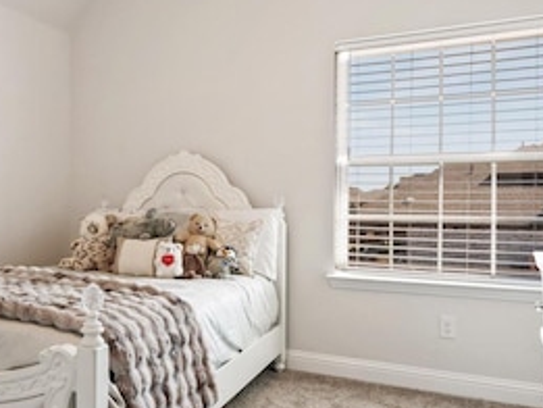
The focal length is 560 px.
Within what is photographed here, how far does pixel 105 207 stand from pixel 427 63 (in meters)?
2.20

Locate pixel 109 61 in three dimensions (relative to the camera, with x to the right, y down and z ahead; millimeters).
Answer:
(-1214, -1047, 3962)

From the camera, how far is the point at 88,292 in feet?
5.30

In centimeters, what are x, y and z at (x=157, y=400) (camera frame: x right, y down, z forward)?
(-40, 67, 182)

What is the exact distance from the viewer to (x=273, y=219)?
133 inches

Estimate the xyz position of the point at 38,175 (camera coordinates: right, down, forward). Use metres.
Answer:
(-1.68, -0.20, 3.74)

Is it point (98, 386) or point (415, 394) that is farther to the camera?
point (415, 394)

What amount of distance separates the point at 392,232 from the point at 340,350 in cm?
77

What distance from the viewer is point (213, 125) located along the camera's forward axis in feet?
12.1

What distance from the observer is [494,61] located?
328 cm

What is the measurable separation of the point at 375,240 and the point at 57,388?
2.30 meters

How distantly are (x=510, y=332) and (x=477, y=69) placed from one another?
141 cm

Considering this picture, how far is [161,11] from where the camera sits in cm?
382

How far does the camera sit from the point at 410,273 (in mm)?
3394

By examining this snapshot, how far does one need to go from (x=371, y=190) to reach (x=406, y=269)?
0.50 m

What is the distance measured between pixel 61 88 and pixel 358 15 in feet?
7.03

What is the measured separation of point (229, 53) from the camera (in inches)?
144

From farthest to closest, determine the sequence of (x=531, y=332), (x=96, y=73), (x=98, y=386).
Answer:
1. (x=96, y=73)
2. (x=531, y=332)
3. (x=98, y=386)

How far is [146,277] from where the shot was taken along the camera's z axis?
289 cm

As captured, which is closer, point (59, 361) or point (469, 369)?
point (59, 361)

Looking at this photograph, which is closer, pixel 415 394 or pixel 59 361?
pixel 59 361

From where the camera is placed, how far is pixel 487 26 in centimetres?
322

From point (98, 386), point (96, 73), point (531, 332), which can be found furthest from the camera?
point (96, 73)
